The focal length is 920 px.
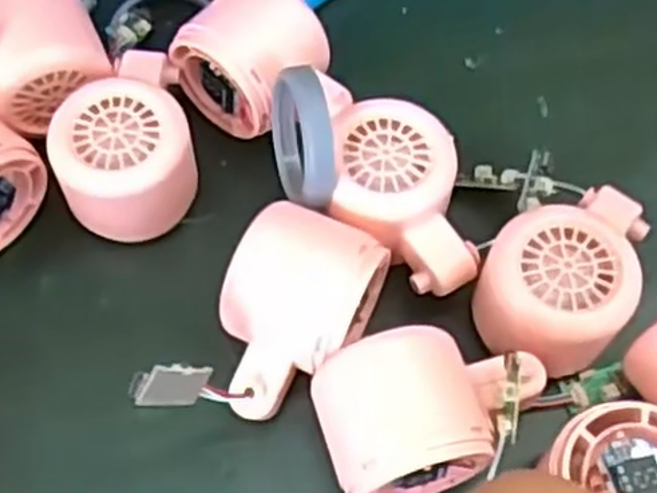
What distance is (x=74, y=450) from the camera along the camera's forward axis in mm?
365

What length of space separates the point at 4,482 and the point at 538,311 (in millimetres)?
216

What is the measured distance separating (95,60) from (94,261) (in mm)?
91

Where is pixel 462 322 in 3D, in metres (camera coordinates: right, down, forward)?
(0.057, 0.032, 0.397)

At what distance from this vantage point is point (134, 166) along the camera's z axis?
0.370 m

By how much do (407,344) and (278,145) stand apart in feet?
0.366

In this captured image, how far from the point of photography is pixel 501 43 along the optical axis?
46.8cm

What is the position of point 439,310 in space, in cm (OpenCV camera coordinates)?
(4.8, 2.8, 40.1)

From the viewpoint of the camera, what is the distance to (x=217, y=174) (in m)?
0.424

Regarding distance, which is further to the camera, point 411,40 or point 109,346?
point 411,40

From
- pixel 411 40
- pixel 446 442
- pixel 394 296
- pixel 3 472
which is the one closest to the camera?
pixel 446 442

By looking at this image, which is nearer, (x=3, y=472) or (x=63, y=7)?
(x=3, y=472)

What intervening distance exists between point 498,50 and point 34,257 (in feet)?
0.811

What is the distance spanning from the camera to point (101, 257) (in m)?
0.402

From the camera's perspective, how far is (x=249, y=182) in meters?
0.419

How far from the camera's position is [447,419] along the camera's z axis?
0.329 m

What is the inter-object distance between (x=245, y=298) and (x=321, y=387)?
0.044 meters

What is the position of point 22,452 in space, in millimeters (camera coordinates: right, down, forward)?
(-122, 82, 363)

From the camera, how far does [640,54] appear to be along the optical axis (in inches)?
18.53

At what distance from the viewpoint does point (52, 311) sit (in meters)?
0.391

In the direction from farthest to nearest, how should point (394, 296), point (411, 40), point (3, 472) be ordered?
point (411, 40) → point (394, 296) → point (3, 472)

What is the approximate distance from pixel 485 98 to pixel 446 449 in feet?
0.638
